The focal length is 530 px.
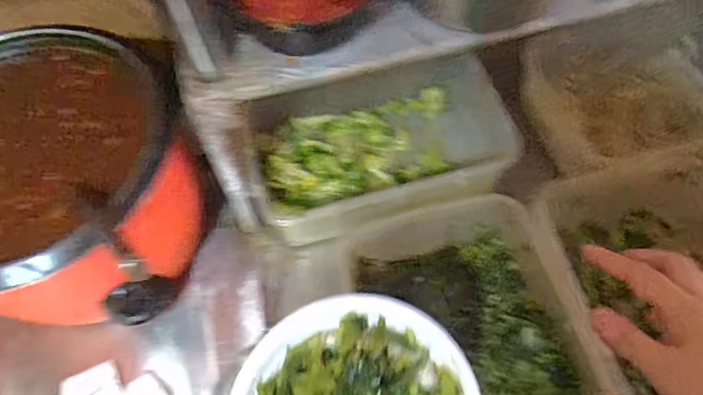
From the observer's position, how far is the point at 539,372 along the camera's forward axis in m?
0.519

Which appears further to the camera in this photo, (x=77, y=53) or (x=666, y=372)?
(x=77, y=53)

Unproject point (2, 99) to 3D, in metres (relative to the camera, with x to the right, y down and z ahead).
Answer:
(-0.351, -0.099, 0.533)

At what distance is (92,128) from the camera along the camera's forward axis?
522mm

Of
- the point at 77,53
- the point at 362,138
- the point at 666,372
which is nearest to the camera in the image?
the point at 666,372

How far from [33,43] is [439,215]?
477mm

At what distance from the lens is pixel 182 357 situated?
2.091 feet

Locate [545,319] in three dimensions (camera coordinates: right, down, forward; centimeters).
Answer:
(19.6, 12.3, 53.6)

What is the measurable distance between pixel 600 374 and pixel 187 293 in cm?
46.5

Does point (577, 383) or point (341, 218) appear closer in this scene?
point (577, 383)

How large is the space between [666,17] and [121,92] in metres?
0.743

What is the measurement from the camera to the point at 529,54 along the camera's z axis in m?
0.704

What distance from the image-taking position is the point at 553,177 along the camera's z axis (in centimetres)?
67.8

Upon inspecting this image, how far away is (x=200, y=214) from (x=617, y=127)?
56.6cm

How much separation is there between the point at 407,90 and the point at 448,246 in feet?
0.853

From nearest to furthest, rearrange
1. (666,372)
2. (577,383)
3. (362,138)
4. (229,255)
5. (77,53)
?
1. (666,372)
2. (577,383)
3. (77,53)
4. (229,255)
5. (362,138)

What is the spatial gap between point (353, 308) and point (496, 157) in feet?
1.176

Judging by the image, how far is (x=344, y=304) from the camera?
1.300ft

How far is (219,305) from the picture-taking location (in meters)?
0.645

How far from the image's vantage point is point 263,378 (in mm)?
378

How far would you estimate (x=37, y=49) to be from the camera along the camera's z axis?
1.813ft

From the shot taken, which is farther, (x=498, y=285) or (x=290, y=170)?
(x=290, y=170)

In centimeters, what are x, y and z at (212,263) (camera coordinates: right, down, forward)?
(-17.3, 8.2, 65.7)
